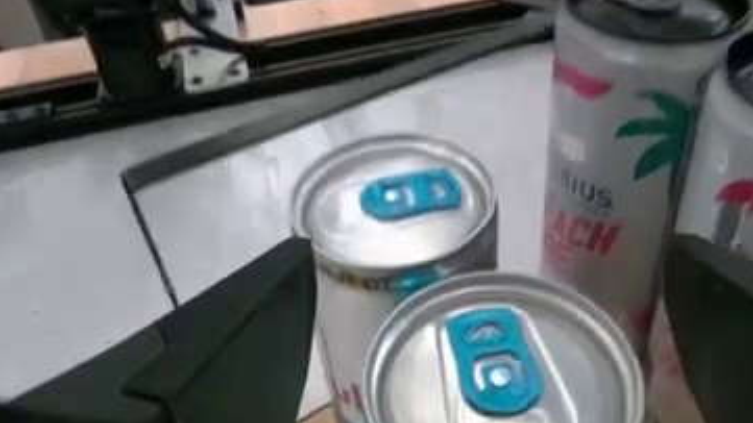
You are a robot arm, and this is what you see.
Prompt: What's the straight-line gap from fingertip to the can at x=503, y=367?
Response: Looks like 1.1in.

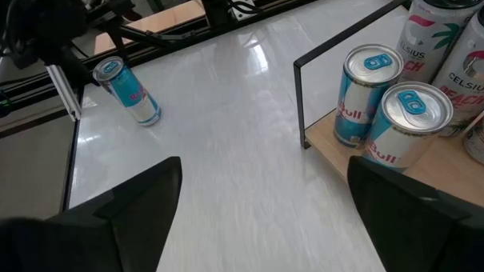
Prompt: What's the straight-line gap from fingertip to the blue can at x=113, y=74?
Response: Looks like 14.7in.

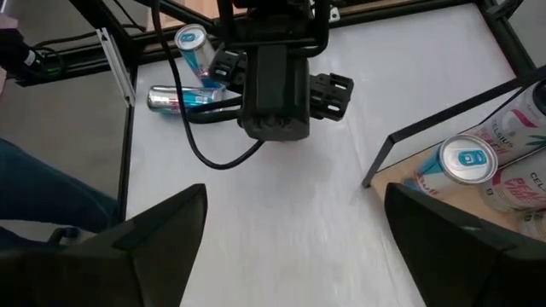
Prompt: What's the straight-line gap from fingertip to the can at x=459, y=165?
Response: Looks like 9.3in.

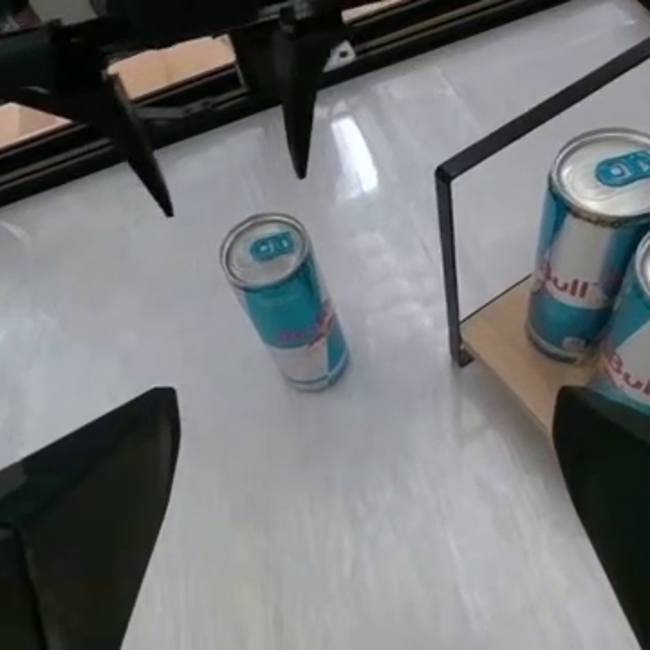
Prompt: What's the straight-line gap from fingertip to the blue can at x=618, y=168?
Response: Looks like 7.8in.

